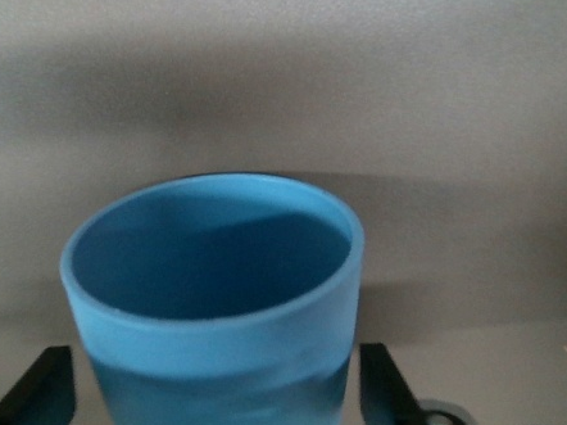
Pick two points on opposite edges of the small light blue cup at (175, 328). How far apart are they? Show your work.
True span ~ 6.9 cm
Opposite edges: (78, 328), (353, 328)
Span in pixels = 353 - 78 = 275 px
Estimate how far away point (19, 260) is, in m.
0.179
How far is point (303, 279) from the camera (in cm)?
16.7
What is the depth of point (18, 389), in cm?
12.5
